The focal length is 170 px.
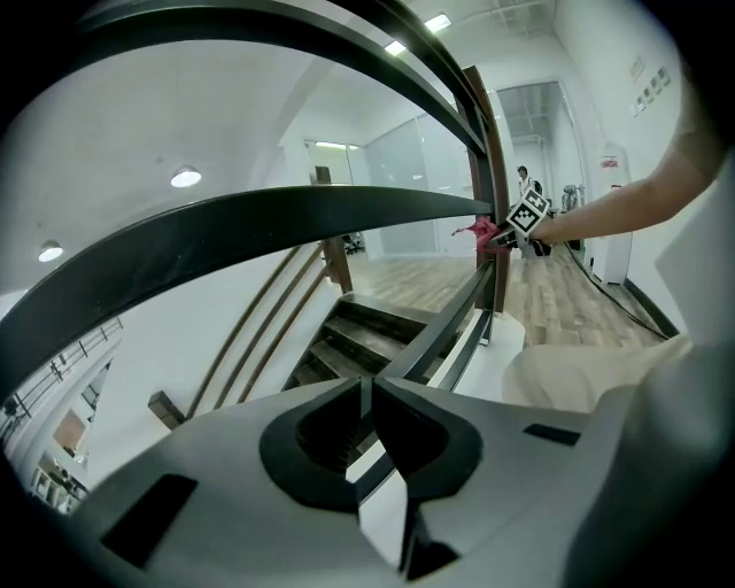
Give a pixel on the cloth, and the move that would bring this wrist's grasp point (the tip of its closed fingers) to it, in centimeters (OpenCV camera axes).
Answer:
(482, 232), offset (31.0, -22.5, 32.3)

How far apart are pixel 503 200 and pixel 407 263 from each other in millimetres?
2209

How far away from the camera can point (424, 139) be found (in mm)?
2262

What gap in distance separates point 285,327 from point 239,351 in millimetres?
474

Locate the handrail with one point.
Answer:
(287, 224)

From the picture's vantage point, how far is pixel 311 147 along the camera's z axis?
8.175 ft

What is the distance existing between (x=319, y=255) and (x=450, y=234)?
2163 millimetres

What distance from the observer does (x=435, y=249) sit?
296.5cm

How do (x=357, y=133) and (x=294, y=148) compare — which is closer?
(x=294, y=148)

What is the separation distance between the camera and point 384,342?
1296mm

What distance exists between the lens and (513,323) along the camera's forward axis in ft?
2.39

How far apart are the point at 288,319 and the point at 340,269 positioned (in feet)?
2.41

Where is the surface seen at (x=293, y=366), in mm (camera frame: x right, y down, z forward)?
(-793, 759, 1597)

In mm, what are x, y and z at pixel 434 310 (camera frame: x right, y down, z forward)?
(483, 141, 1281)

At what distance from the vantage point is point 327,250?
5.755 feet

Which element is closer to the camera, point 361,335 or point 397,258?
point 361,335

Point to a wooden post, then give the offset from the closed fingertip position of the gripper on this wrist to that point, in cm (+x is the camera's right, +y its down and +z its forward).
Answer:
(487, 173), offset (37.1, -44.1, 33.0)

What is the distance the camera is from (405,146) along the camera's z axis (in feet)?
8.29

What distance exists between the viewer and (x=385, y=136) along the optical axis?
2671 millimetres

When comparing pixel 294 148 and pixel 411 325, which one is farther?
pixel 294 148
